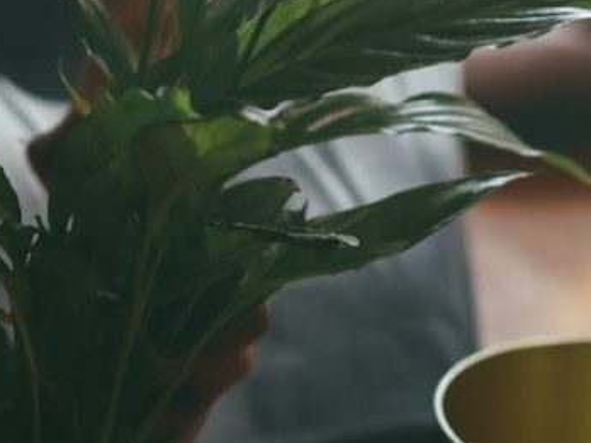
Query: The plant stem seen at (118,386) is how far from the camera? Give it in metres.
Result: Estimated at 0.942 m.
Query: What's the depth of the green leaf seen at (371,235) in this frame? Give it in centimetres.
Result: It's roughly 93.7 cm from the lens.
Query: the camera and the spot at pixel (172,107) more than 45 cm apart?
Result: yes
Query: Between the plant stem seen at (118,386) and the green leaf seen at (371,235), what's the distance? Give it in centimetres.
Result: The distance is about 10.8 cm.
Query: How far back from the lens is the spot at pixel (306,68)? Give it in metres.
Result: Roughly 0.885 m.
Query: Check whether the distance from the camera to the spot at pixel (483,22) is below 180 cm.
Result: yes
